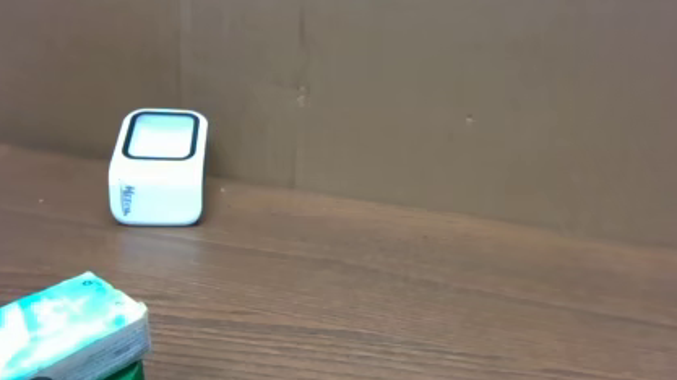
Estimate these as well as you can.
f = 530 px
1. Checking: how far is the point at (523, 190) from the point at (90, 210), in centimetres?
47.6 centimetres or so.
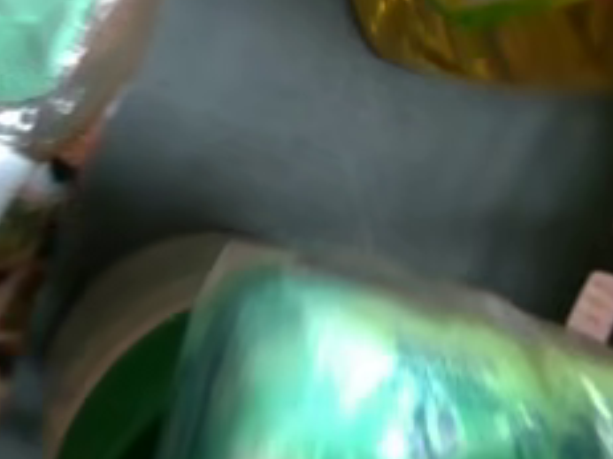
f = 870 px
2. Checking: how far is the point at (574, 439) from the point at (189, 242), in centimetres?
10.9 centimetres or so.
